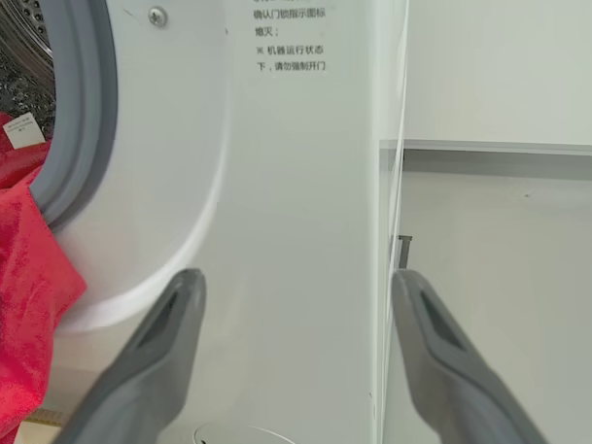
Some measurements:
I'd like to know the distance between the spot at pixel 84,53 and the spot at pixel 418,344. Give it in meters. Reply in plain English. Approximately 0.215 meters.
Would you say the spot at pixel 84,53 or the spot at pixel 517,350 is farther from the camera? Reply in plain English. The spot at pixel 517,350 is more distant.
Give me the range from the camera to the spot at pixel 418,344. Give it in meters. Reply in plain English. 0.099 meters or so.
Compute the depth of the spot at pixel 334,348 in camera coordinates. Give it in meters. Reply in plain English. Approximately 0.307 meters.
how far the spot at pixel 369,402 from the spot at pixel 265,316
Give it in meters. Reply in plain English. Just about 0.109 meters.
